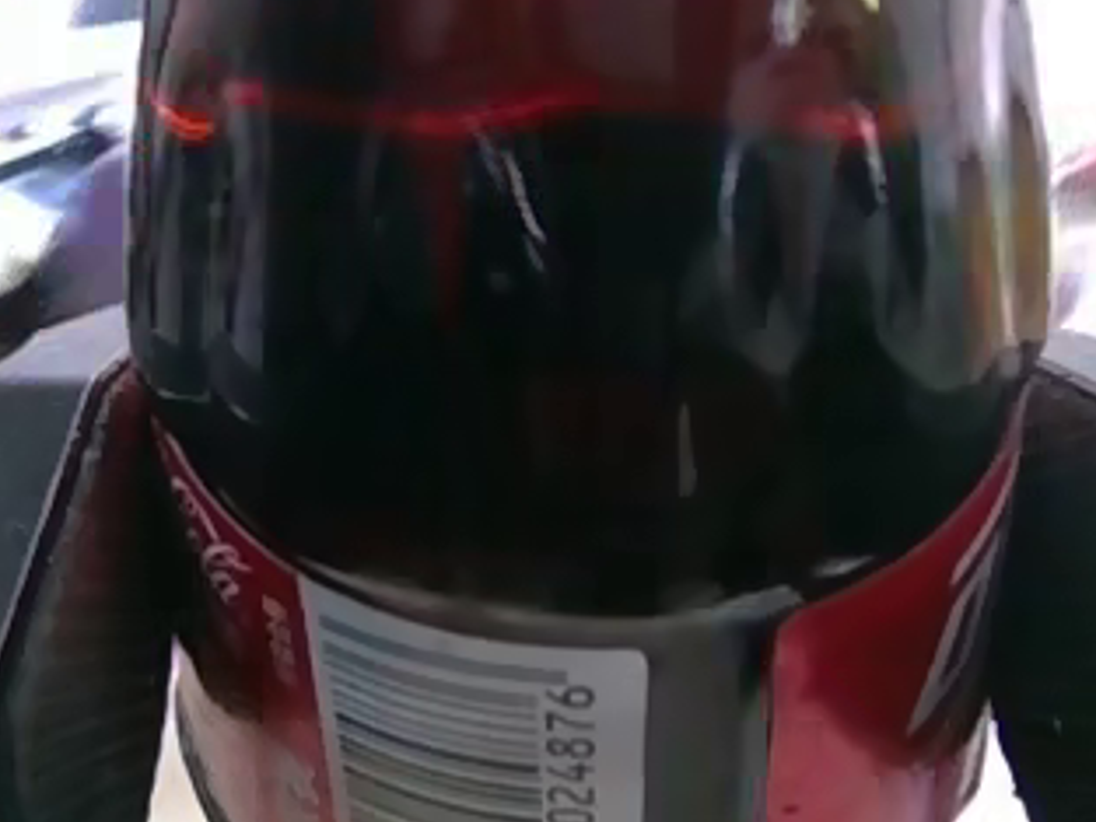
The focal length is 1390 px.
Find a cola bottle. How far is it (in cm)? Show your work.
Pixel: (660, 771)
Edges: (134, 348), (1017, 415)
Apparent span = sqrt((1017 - 134)^2 + (415 - 348)^2) = 886 px
Physical span ≈ 4.4 cm
Depth = focal length * physical span / apparent span = 1390 * 4.4 / 886 = 6.9 cm
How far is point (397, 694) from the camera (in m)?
0.066
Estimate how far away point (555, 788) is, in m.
0.065
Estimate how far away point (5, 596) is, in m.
0.063
